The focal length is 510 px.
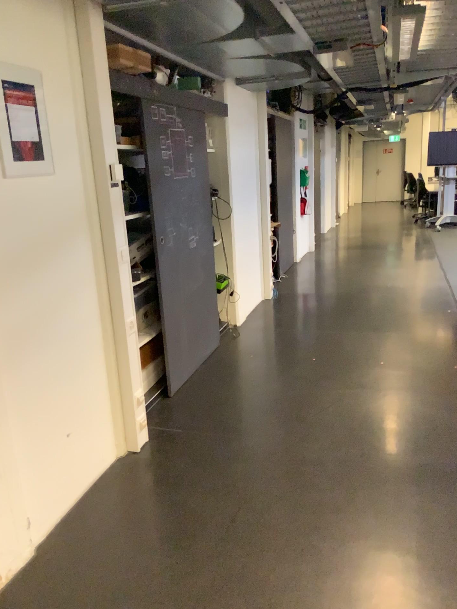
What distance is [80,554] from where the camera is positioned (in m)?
2.07

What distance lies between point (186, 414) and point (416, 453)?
135 cm

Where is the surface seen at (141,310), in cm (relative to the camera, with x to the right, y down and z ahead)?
(-57, 4, 332)

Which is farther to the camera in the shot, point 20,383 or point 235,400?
point 235,400

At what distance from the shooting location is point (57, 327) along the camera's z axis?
2.25 m

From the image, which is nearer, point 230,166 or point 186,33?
point 186,33

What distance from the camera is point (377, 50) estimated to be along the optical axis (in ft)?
9.77

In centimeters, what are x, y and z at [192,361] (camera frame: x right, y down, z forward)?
(-28, 43, 387)

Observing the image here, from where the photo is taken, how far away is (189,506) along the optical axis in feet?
7.63

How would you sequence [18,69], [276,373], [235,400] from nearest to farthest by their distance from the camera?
1. [18,69]
2. [235,400]
3. [276,373]

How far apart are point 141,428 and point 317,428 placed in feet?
3.27

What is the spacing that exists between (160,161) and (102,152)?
0.85 metres

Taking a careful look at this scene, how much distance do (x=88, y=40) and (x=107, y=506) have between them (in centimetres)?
213

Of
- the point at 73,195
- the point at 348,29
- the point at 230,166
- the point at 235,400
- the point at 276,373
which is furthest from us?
the point at 230,166

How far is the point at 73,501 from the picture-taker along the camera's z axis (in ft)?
7.83

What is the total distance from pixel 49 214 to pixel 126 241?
3.86ft

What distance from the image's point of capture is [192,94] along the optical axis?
3.70 meters

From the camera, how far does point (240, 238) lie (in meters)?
4.86

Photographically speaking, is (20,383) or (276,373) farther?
(276,373)

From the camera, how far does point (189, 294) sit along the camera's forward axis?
12.4ft

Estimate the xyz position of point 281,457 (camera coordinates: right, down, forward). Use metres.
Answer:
(0.27, 0.80, 2.66)

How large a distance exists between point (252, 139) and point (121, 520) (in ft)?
12.4

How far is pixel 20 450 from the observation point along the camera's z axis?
6.65 ft
